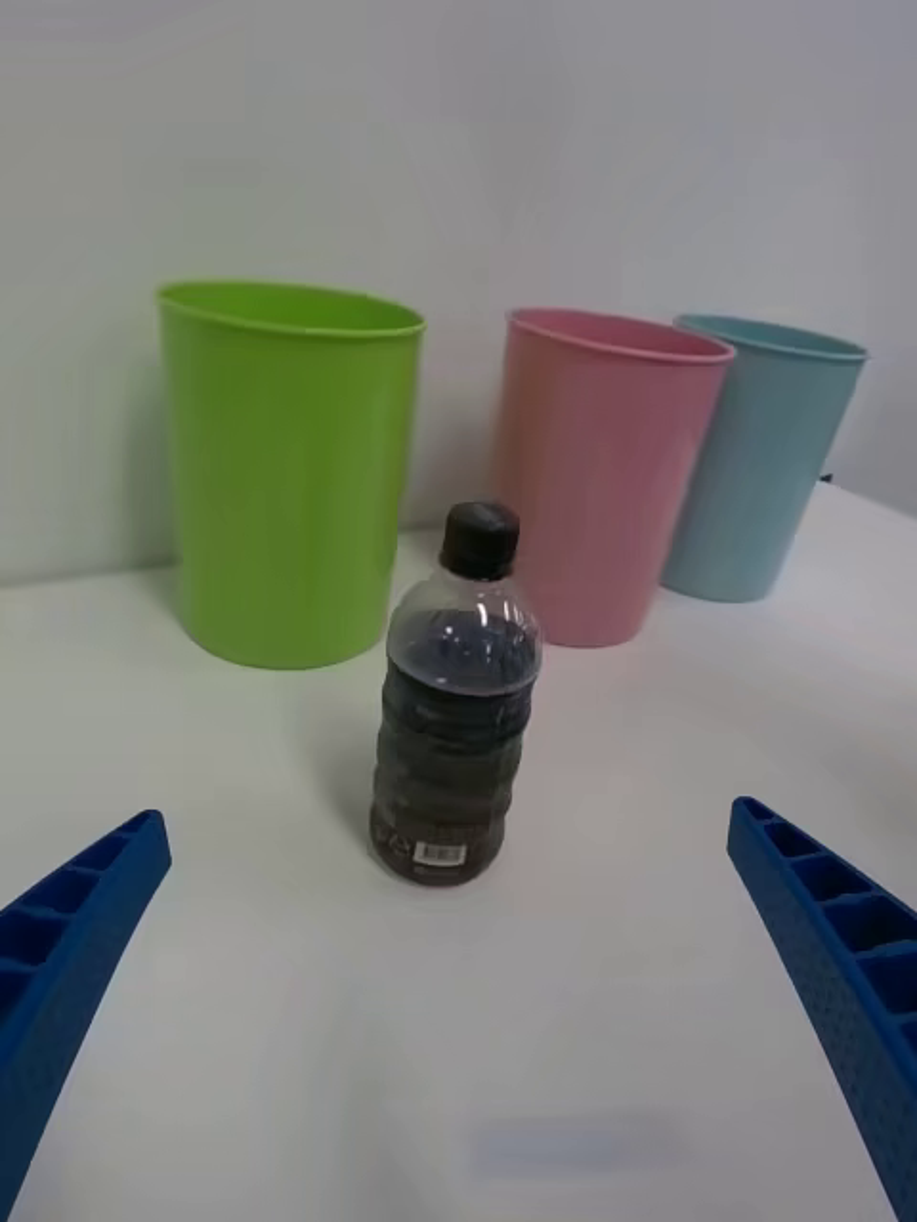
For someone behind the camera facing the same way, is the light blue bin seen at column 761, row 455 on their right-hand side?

Yes.

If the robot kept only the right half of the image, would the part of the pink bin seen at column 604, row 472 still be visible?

Yes.

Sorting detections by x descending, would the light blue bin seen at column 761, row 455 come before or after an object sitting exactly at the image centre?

Before.

